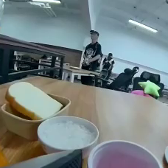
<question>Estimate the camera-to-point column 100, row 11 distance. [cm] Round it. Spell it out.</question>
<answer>four hundred ninety centimetres</answer>
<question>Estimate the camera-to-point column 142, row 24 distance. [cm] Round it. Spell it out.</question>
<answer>three hundred seventy-five centimetres</answer>
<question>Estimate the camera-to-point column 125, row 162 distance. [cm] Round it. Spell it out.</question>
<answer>eleven centimetres</answer>
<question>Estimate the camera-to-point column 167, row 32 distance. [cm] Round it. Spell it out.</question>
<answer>four hundred nine centimetres</answer>
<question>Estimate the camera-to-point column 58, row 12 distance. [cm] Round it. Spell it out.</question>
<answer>five hundred fifty-seven centimetres</answer>
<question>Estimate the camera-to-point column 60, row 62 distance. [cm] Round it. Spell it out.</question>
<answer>one hundred ninety-nine centimetres</answer>
